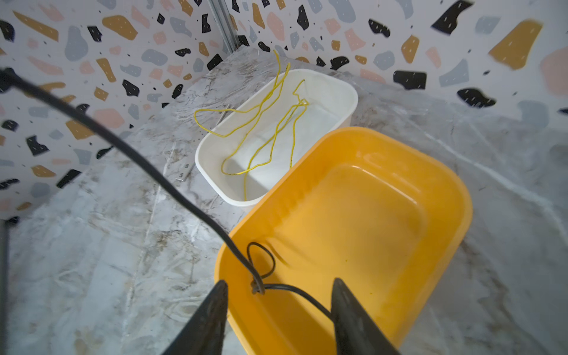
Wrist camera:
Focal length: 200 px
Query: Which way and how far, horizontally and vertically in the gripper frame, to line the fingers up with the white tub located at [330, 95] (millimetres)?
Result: right by 90 mm, then up by 49 mm
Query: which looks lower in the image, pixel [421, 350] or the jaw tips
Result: pixel [421, 350]
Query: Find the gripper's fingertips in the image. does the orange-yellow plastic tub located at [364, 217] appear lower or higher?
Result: higher
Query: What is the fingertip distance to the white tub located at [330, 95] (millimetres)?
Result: 313 mm
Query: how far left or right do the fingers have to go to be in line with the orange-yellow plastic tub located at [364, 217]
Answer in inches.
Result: right by 4.3 in
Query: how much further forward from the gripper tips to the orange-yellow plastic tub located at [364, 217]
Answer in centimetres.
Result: 14.1 cm
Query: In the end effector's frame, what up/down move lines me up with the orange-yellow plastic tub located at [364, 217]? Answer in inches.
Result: down by 2.8 in
